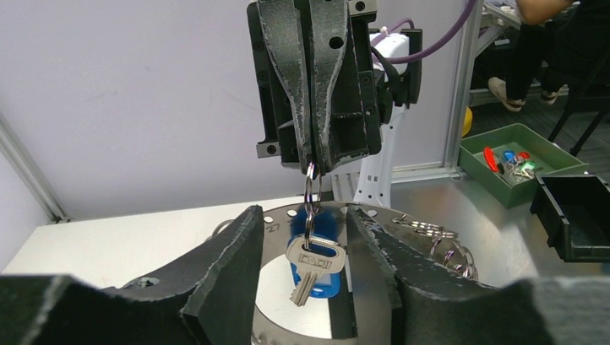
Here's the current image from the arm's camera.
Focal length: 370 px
**Question:** camera to the point at (543,272) distance pls
(Unit: cm)
**Answer:** 64.0 cm

**Question:** What's the depth of the point at (597,161) in this frame? (Unit: cm)
**Answer:** 220.7 cm

**Question:** Compute the depth of the point at (296,64) in camera coordinates. (Unit: cm)
**Answer:** 18.2 cm

